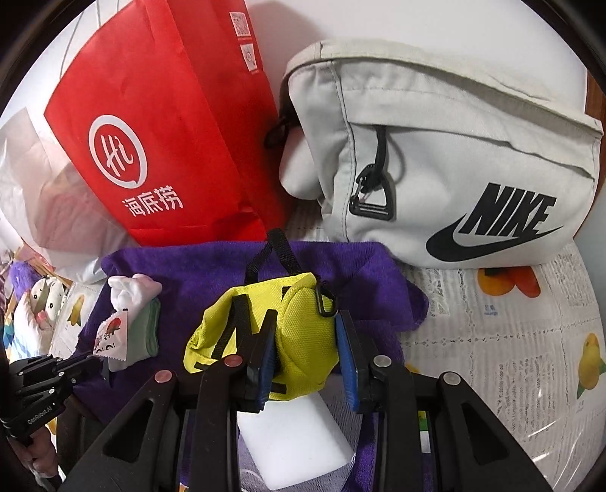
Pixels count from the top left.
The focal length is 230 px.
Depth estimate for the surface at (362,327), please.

about 5.6 inches

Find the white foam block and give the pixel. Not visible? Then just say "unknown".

(295,447)

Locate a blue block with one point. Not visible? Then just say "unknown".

unknown

